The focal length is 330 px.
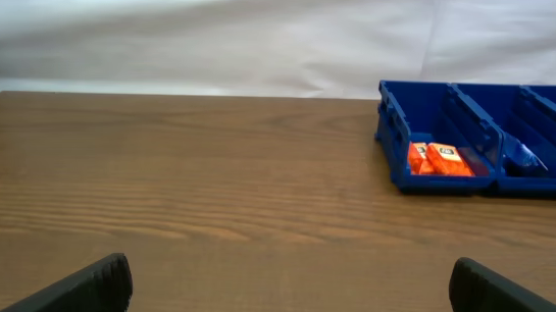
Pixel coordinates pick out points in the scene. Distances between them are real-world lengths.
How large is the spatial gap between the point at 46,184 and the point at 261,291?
0.963 ft

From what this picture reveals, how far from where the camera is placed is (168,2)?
535 mm

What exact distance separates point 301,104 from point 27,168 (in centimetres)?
40.6

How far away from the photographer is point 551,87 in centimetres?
45.1

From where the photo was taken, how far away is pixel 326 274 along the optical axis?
0.938 feet

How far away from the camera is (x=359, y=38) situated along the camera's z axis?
0.541 meters

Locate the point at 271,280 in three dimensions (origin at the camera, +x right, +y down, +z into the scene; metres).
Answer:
(-0.005, 0.106, 0.281)

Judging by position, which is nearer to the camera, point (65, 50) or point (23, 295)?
point (23, 295)

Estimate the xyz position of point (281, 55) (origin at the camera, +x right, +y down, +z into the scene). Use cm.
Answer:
(0.6, -17.2, 56.6)

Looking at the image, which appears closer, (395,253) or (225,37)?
(395,253)

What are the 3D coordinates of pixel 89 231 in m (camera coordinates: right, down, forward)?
(-0.186, 0.075, 0.327)

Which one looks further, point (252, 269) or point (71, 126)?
point (71, 126)

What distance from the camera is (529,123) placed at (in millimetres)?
423

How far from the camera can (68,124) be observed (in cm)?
51.3

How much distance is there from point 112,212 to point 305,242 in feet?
0.670

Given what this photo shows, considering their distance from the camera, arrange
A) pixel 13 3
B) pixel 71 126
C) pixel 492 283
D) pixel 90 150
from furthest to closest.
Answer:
1. pixel 13 3
2. pixel 71 126
3. pixel 90 150
4. pixel 492 283

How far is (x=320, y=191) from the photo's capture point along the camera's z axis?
0.382 meters

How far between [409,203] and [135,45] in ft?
1.668

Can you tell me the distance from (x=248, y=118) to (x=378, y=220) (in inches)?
10.97

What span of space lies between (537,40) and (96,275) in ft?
2.238

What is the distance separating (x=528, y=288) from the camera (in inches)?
10.79

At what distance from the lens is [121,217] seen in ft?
1.127

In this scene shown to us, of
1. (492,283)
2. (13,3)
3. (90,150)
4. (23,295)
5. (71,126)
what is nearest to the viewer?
(492,283)
